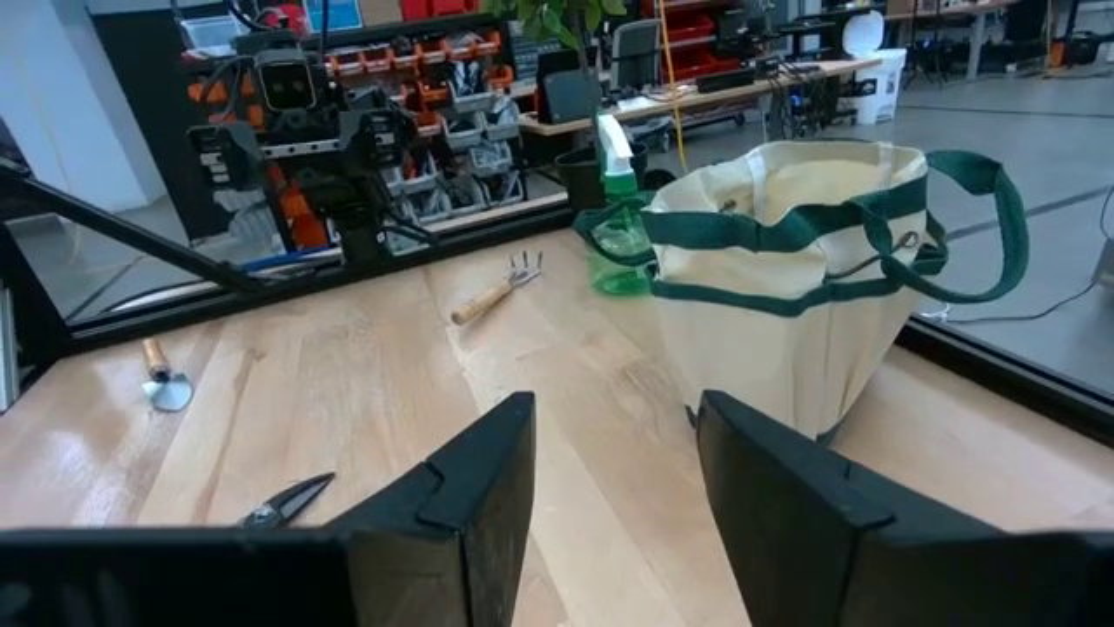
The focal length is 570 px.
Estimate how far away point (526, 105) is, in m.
2.451
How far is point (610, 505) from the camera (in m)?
0.318
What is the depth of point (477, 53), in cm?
219.8
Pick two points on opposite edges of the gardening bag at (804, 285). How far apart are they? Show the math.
Real span ≈ 21.3 cm
Edges: (665, 338), (1020, 204)
Span in pixels = √((1020 − 665)² + (338 − 204)²) = 379 px
